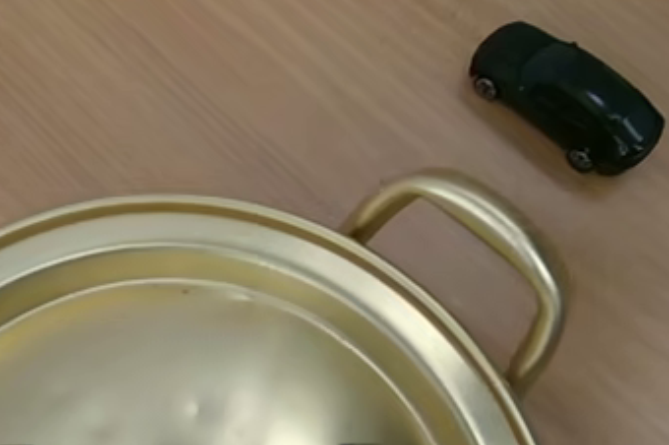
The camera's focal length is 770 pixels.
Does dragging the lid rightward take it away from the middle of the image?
No
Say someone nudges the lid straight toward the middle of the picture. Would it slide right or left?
Right
